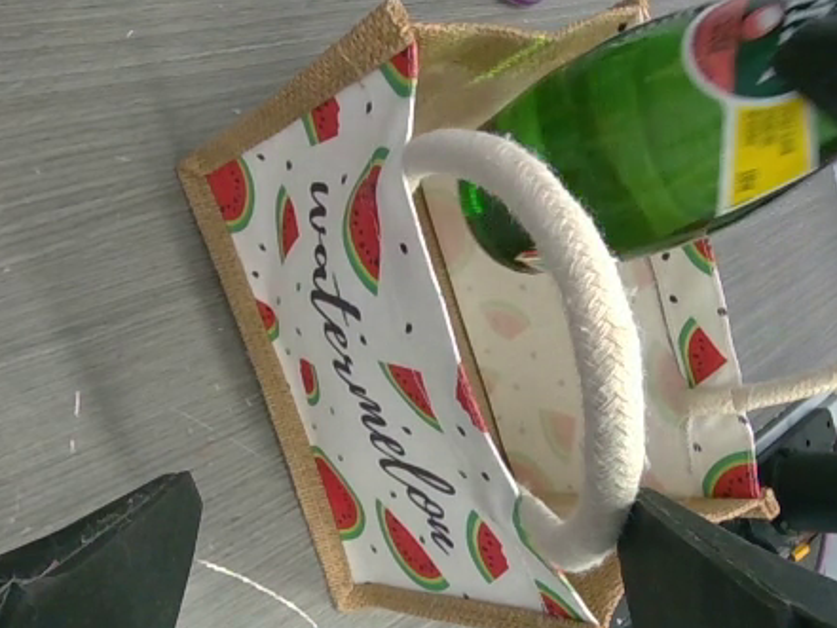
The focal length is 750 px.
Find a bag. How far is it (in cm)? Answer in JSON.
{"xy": [359, 315], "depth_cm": 26.0}
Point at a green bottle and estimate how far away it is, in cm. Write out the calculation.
Location: (674, 131)
Opposite edges: (731, 1), (828, 162)
Size in the image = √((828 - 731)² + (162 - 1)²) = 188 px
True size ≈ 4.8 cm
Distance = focal length · true size / size in the image = 750 · 4.8 / 188 = 19.1 cm
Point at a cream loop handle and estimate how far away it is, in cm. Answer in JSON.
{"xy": [484, 160], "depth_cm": 15.4}
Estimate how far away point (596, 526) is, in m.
0.14
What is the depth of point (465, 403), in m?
0.23
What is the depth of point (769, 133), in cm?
18.2
